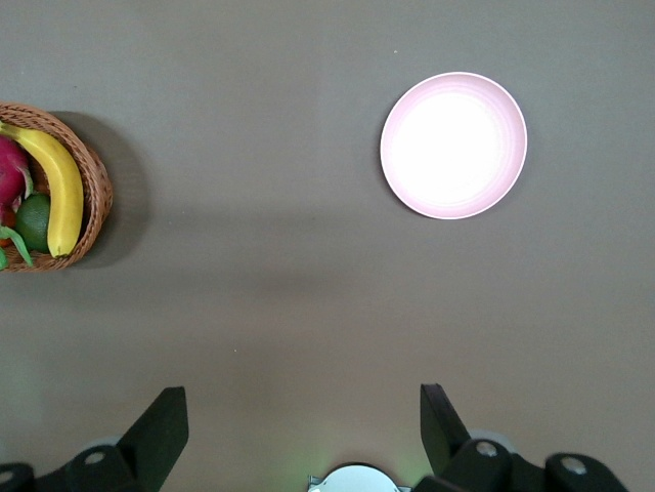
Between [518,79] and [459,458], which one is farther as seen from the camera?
[518,79]

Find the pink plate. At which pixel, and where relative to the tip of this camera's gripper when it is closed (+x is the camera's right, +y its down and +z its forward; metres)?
(452, 146), offset (0.183, -0.202, 0.389)

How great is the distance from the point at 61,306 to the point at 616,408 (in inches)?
37.08

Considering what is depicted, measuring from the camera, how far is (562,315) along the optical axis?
0.600 m

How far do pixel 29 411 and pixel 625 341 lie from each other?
105.0 centimetres

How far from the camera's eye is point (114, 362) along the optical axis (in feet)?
2.309

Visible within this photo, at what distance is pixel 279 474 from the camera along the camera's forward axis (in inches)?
28.36

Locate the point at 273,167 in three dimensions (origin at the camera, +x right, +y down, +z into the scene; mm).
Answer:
(-85, -120, 596)

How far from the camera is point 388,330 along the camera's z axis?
63.5 centimetres

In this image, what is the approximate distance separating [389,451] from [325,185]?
0.471m

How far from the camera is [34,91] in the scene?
607mm

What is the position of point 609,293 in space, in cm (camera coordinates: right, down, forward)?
(41.7, 6.9, 58.5)

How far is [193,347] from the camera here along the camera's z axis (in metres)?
0.680

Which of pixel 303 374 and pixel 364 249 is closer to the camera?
pixel 364 249

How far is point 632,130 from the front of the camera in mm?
533

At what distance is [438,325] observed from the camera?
24.57 inches

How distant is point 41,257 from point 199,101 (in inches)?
13.36

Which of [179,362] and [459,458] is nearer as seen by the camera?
[459,458]
